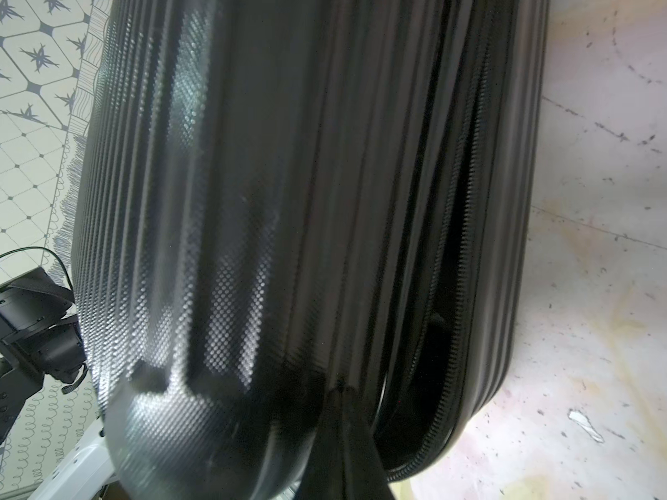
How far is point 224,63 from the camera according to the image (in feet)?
0.215

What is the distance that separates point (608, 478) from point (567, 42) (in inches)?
10.05

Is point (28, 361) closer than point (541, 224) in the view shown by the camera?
No

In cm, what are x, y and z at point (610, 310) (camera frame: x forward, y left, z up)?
(16.2, -16.2, -3.3)

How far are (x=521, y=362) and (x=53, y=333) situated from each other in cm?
49.0

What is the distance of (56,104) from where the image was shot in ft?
1.889

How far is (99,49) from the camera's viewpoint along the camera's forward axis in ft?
2.028

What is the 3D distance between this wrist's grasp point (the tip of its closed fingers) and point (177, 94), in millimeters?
99

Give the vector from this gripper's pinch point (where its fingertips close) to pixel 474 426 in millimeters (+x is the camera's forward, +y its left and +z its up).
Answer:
(110, -101, -72)

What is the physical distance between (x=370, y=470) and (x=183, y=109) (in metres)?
0.092

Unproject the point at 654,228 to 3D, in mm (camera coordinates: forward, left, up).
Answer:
(153, -179, 11)

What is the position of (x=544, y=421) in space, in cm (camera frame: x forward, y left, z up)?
(17.8, -13.4, -10.1)

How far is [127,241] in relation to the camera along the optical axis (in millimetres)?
88

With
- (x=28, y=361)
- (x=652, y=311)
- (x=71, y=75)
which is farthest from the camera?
(x=71, y=75)

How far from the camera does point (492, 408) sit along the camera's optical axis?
0.652 ft

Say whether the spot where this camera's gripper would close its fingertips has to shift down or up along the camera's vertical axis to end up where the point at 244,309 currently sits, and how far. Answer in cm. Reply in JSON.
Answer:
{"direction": "up", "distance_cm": 3.4}

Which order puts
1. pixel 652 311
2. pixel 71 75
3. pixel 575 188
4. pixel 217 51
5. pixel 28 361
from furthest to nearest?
1. pixel 71 75
2. pixel 28 361
3. pixel 575 188
4. pixel 652 311
5. pixel 217 51

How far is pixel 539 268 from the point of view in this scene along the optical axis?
188mm

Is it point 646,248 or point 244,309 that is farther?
point 646,248

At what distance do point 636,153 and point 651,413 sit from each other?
13.5cm

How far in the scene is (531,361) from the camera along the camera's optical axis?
0.610 feet

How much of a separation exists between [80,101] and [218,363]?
799 mm

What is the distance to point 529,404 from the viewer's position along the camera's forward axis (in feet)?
0.605

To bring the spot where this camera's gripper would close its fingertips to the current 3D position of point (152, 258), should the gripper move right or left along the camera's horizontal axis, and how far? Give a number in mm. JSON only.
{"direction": "left", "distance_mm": 53}

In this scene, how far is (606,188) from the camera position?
0.168 metres

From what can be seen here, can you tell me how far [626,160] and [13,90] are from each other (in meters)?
0.896
